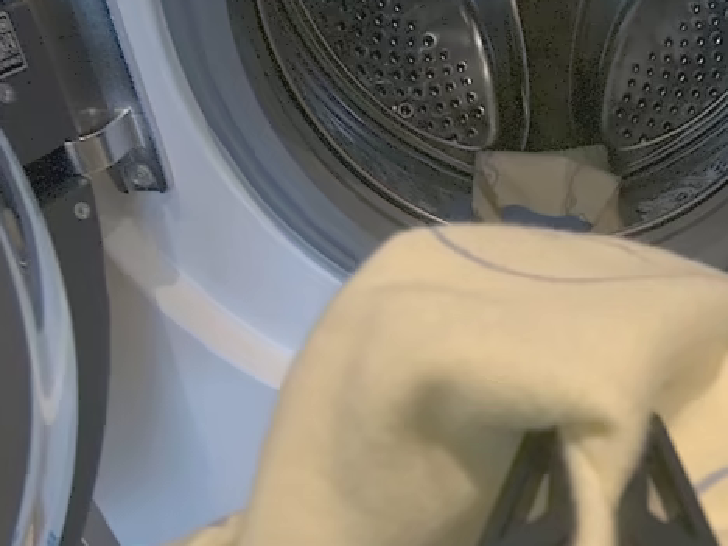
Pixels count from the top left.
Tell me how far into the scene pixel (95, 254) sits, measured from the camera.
388 mm
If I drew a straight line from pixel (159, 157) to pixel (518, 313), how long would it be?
344 mm
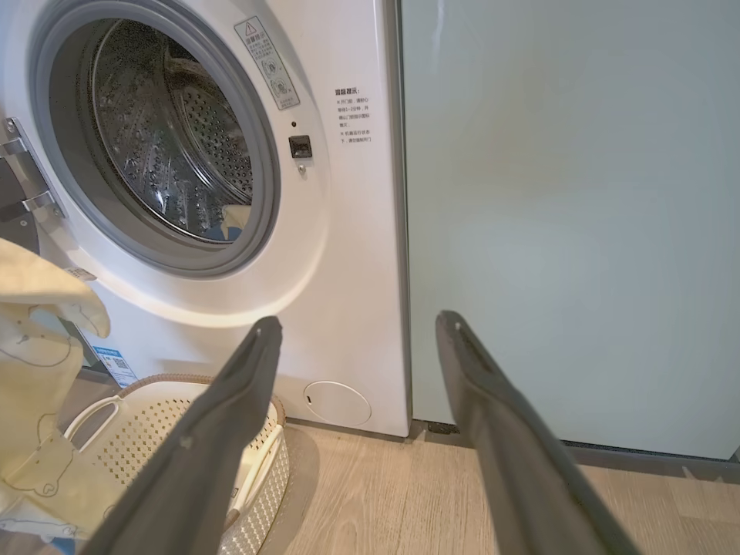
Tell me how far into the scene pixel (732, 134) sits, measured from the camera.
282 mm
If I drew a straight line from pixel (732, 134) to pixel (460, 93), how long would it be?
210 mm
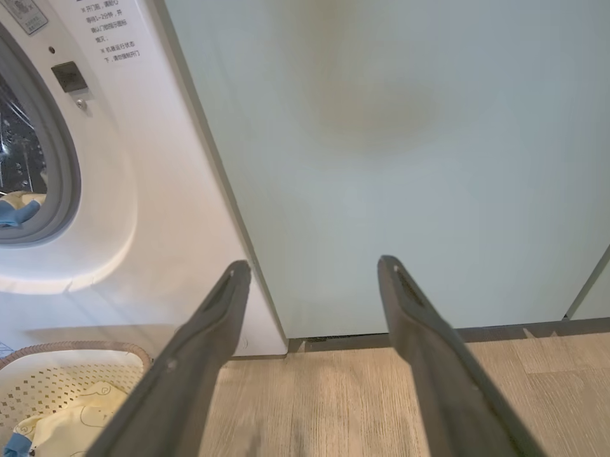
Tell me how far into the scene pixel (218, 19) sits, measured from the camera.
214 mm
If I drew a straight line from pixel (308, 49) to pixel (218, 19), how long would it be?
65 mm
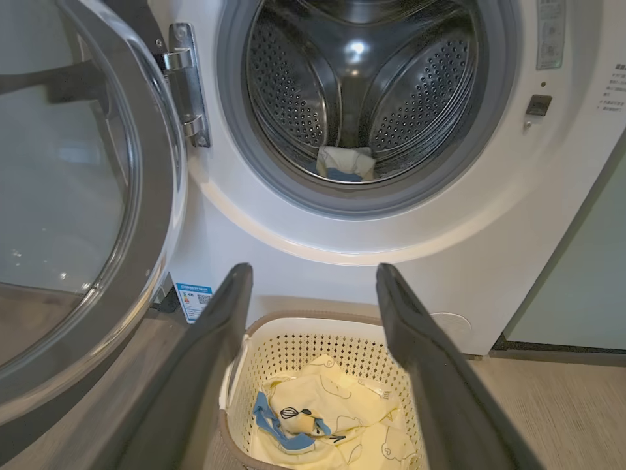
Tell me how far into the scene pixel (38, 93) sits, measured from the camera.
233 mm
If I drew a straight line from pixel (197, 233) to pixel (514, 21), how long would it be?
479 mm
